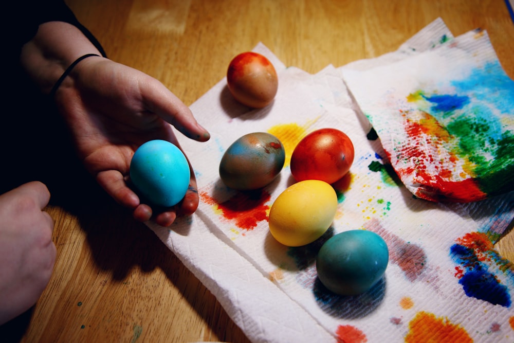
Question: Judging from the image, how far is the orange egg at [252, 79] from the dyed egg at [352, 262]? Roughly is fine. Spell it out.
Answer: One hundred ninety-one millimetres

Question: From the camera, how far is the surface at [450, 124]? Roughly is fine. Spell it out.
Answer: Three hundred seventy-five millimetres

Question: Estimate the distance from the camera to the yellow egg at [303, 212]. Roughly is fine. Spell it out.
Answer: Two hundred ninety-nine millimetres

Question: depth of the dyed egg at [352, 262]
Roughly is fine. Spell it out.
Answer: Two hundred eighty-one millimetres

